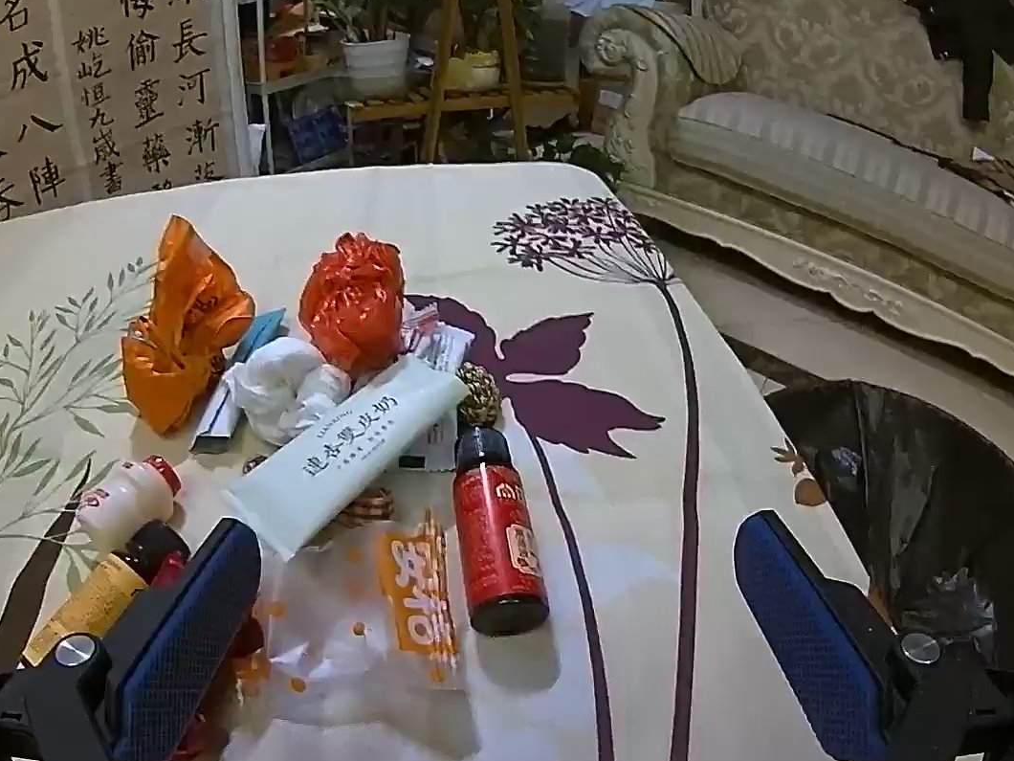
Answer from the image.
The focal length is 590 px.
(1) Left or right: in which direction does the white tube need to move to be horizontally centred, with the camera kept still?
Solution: right
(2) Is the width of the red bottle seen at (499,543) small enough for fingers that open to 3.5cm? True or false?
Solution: true
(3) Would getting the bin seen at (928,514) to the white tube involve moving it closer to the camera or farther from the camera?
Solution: closer
